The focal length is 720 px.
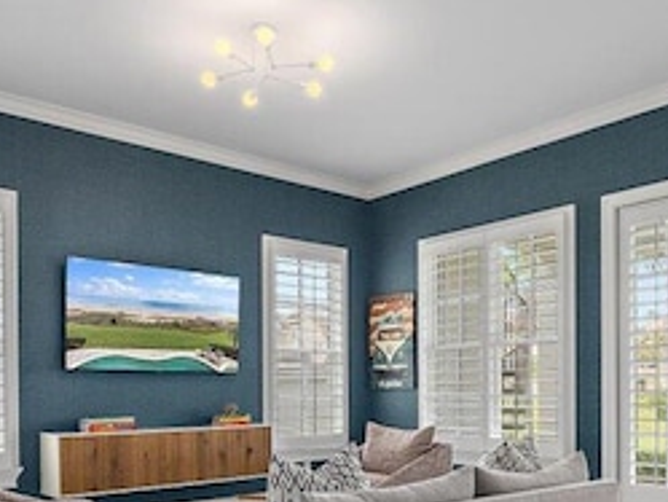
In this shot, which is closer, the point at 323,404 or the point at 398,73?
the point at 398,73

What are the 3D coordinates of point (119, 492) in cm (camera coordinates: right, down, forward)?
(-158, 179, 506)

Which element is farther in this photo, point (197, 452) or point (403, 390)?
point (403, 390)

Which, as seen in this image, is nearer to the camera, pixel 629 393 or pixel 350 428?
pixel 629 393

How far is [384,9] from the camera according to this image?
420cm

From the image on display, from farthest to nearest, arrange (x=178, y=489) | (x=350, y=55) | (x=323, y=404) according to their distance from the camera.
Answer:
(x=323, y=404)
(x=178, y=489)
(x=350, y=55)

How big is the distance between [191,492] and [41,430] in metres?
1.30

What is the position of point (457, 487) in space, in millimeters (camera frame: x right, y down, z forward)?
(499, 964, 2775)

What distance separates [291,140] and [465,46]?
2017 millimetres

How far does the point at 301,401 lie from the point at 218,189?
205 cm

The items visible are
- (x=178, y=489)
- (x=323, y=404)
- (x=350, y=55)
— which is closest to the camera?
(x=350, y=55)

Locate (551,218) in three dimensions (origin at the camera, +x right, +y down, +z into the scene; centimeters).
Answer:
(174, -21, 585)

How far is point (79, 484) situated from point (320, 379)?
2.63 metres

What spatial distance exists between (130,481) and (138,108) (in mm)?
2729

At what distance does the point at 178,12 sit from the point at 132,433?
2.81 metres

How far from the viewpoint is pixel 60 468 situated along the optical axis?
4.73 m

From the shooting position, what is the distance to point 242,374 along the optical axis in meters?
6.23

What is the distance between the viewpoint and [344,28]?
4406mm

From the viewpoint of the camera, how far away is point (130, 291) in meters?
5.64

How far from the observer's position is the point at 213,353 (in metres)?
5.99

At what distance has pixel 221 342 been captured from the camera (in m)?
6.06

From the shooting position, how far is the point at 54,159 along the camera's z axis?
18.1 feet

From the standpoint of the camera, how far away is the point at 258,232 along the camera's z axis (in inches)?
260
